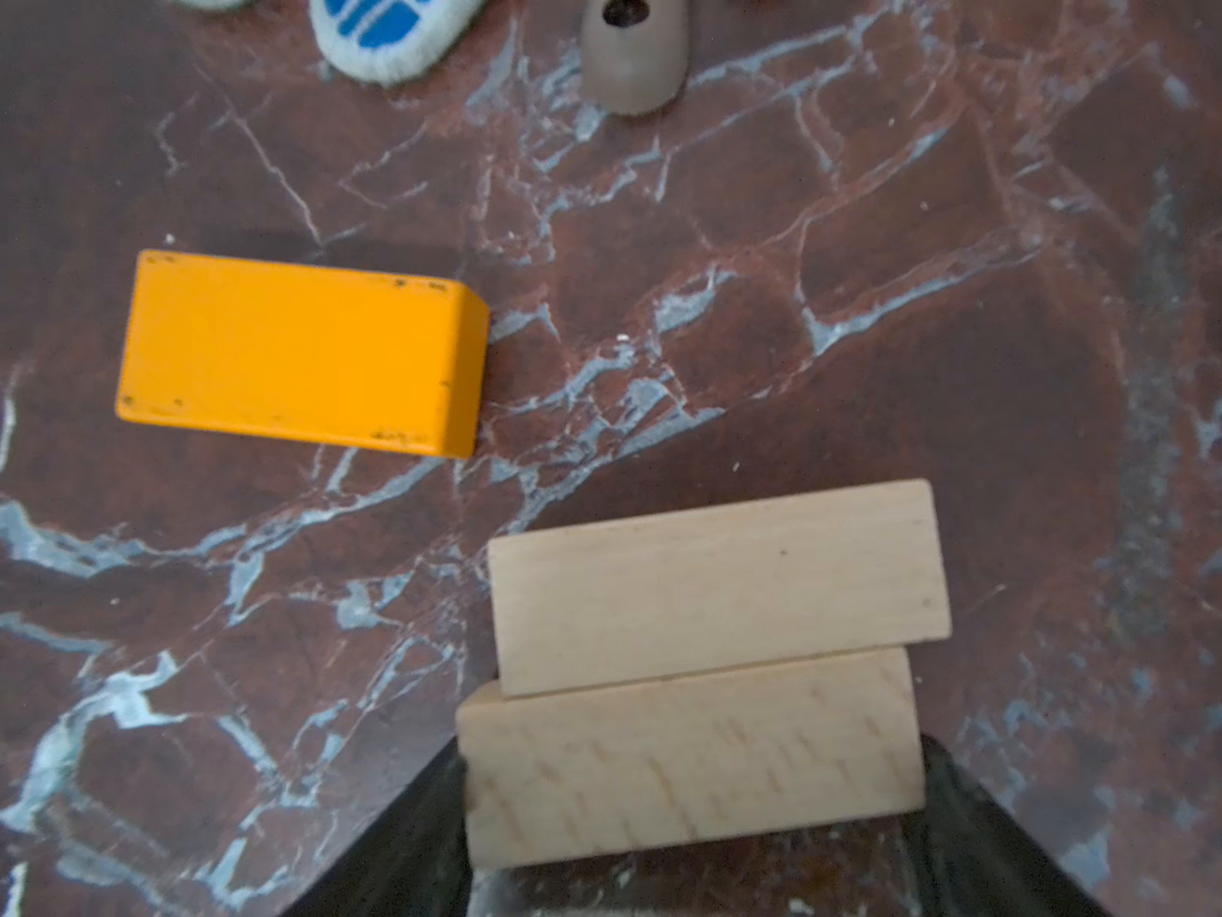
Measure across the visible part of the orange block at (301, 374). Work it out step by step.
True size ≈ 2.8 cm
Edges: (294, 438), (313, 267)
Size in pixels = √((313 − 294)² + (438 − 267)²) = 172 px
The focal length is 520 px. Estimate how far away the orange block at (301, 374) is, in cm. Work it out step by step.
Distance from the camera = focal length × true size / size in pixels = 520 × 2.8 / 172 = 8.5 cm
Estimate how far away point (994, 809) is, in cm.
7.4
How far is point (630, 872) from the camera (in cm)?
9.7
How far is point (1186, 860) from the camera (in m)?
0.10
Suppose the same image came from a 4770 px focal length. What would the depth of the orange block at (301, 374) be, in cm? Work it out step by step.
Distance from the camera = focal length × true size / size in pixels = 4770 × 2.8 / 172 = 77.7 cm
